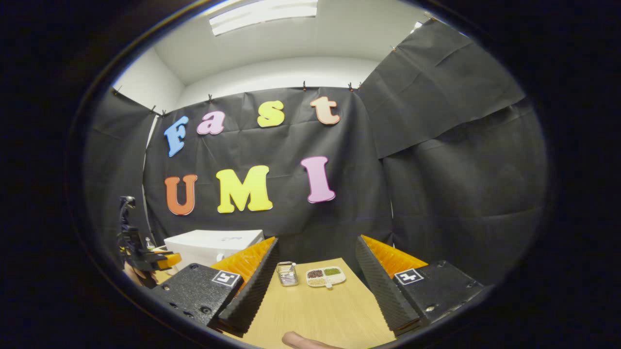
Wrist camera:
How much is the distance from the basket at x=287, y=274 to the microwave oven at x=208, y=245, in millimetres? Straight line: 358 mm.
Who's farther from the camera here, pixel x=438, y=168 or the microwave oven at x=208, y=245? It's pixel x=438, y=168.
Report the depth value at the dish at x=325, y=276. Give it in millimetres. Around 580 mm.
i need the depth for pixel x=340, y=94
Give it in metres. It's roughly 1.125 m from the lens.
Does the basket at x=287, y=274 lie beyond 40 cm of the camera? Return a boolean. true
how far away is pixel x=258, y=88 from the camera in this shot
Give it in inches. The camera is 45.7 in from pixel x=258, y=88.
